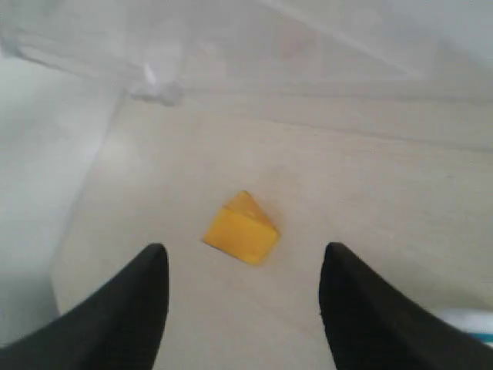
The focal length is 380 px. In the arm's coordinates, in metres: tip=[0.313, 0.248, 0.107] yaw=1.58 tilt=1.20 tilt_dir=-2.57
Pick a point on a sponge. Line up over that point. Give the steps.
Sponge: at (241, 230)
Spot straight below the gripper: (440, 317)
Offset right in the picture: about -0.115 m
Offset up in the picture: about 0.073 m
Picture right, in the arm's axes = (cos(yaw), sin(yaw)) = (cos(1.58), sin(1.58)) = (-0.009, 1.000)
Picture up, in the arm's axes = (-sin(yaw), cos(yaw)) = (-1.000, -0.009)
Move = offset right * picture right + offset up * picture up = -0.115 * (-0.009, 1.000) + 0.073 * (-1.000, -0.009) = (-0.072, -0.116) m
Goal = tip + move = (0.313, 0.248) + (-0.072, -0.116) = (0.241, 0.132) m
Distance to move = sqrt((-0.072)^2 + (-0.116)^2) = 0.137 m
Lined up to begin with (within 0.02 m)? 0.137 >= 0.02, so no
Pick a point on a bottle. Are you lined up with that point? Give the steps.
Bottle: at (471, 320)
Spot straight below the gripper: (440, 317)
Offset right in the picture: about 0.014 m
Offset up in the picture: about -0.003 m
Picture right, in the arm's axes = (cos(yaw), sin(yaw)) = (cos(1.58), sin(1.58)) = (-0.009, 1.000)
Picture up, in the arm's axes = (-sin(yaw), cos(yaw)) = (-1.000, -0.009)
Move = offset right * picture right + offset up * picture up = 0.014 * (-0.009, 1.000) + (-0.003) * (-1.000, -0.009) = (0.003, 0.014) m
Goal = tip + move = (0.313, 0.248) + (0.003, 0.014) = (0.316, 0.262) m
Distance to move = sqrt(0.003^2 + 0.014^2) = 0.014 m
Lined up (within 0.02 m)? 0.014 < 0.02, so yes
